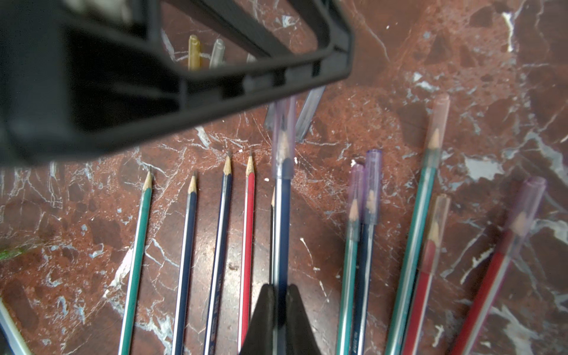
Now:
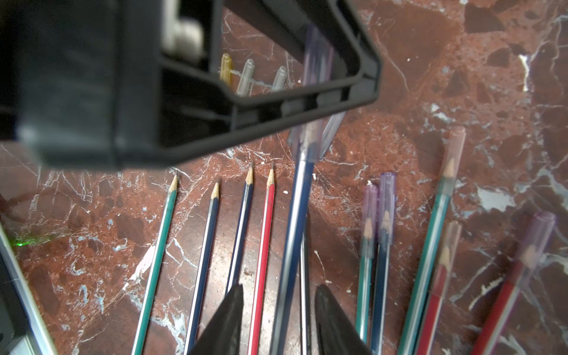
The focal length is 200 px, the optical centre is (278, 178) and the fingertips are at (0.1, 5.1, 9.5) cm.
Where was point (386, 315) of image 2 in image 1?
[376, 298]
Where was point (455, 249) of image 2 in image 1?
[444, 223]
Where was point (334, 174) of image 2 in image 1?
[316, 156]
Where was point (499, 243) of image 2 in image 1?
[488, 213]
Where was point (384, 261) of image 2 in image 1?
[367, 243]
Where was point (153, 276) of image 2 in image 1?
[134, 280]
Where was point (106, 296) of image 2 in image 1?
[87, 306]
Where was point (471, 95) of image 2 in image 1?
[454, 61]
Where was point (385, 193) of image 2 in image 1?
[370, 171]
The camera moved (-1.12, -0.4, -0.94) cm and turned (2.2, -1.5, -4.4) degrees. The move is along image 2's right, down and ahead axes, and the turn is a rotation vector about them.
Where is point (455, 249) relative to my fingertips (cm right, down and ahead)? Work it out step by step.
Match in image 1: (444, 223)
Lens distortion: small
With the camera's turn undone = (444, 223) rotated by (-2.2, 1.5, 4.4) degrees = (451, 246)
Disparity in x = 451 - 455 = -4 px, too small to triangulate
Depth by eye ~ 12.7 cm
Right of the camera ~ 11.3 cm
Down from the camera ~ 4.2 cm
From the fingertips = (right, down, depth) - fingertips = (11.3, 4.2, 12.7) - (0.1, 5.1, 9.5) = (11.2, -0.9, 3.2) cm
Between the fingers? no
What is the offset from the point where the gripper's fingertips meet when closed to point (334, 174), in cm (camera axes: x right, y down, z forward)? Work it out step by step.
Match in image 1: (316, 156)
Lens distortion: small
With the camera's turn undone = (316, 156) rotated by (-2.2, 1.5, 4.4) degrees = (323, 167)
Disparity in x = 323 - 334 = -11 px
Pixels from centre = 323 - 278 = 45 px
Depth = (focal length * move right - pixels from centre * move ahead) / disparity = (200 * (-1.12) - 45 * (-0.94)) / (-11) = (-224 - (-42.3)) / (-11) = -181.7 / (-11) = 16.5 cm
Right of the camera = (x - centre x) * depth / focal length = (334 - 278) * 16.5 / 200 = 4.6 cm
Down from the camera = (y - centre y) * depth / focal length = (174 - 178) * 16.5 / 200 = -0.3 cm
From the fingertips = (right, down, depth) - fingertips = (4.6, -0.3, 16.5) - (0.1, 5.1, 9.5) = (4.5, -5.4, 7.0) cm
Between the fingers? no
